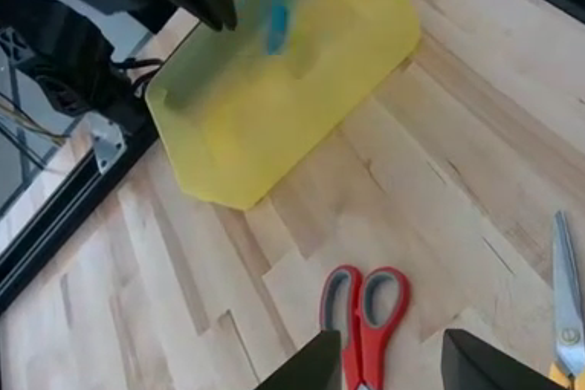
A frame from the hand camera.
Which way is the yellow-handled scissors at column 575, row 373 from the fingertips, left or right, and how far (centimeters)? right: 11.7 cm
In the tool frame, what's the up-or-down component of the offset to the yellow-handled scissors at column 575, row 373 from the tool axis (centimeters)? down: 10.0 cm
How far forward, along the gripper's axis, is the yellow-handled scissors at column 575, row 373 from the tips of the jaws (centimeters)? about 14.5 cm
Is the red scissors at column 367, row 334 less than 61 cm from the gripper's fingertips? Answer yes or no. yes
